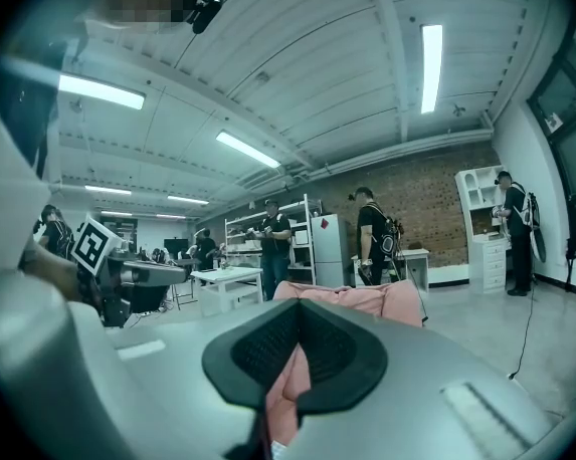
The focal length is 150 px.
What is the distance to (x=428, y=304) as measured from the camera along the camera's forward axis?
1408 millimetres

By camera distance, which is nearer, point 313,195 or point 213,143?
point 213,143

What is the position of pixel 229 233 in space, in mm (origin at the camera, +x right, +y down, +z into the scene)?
(-1728, 109, 4394)

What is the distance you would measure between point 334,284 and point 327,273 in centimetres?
22.6

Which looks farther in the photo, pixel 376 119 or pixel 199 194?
pixel 199 194

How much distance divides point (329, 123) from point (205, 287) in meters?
2.938

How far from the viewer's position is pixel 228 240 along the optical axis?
14.471 ft

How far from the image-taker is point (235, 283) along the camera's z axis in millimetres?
1832

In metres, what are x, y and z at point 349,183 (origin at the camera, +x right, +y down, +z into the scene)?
(1.259, -0.968, 2.891)

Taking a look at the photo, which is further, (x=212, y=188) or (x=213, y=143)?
(x=212, y=188)

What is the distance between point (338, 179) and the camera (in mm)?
3045

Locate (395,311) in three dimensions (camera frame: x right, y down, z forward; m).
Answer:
(0.363, 0.288, 0.414)

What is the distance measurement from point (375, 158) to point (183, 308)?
4351mm

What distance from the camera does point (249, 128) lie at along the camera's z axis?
2.039m

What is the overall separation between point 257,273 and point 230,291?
366 mm

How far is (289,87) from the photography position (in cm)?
141.5

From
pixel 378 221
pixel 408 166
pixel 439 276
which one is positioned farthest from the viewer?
pixel 408 166

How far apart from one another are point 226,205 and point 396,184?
15.774ft

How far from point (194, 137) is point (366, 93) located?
2656mm

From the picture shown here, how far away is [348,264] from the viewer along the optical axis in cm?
263.1

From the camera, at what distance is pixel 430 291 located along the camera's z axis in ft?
5.647

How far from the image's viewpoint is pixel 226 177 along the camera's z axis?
11.627 ft

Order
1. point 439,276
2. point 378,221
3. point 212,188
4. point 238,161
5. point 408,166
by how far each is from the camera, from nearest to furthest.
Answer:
1. point 378,221
2. point 439,276
3. point 408,166
4. point 238,161
5. point 212,188
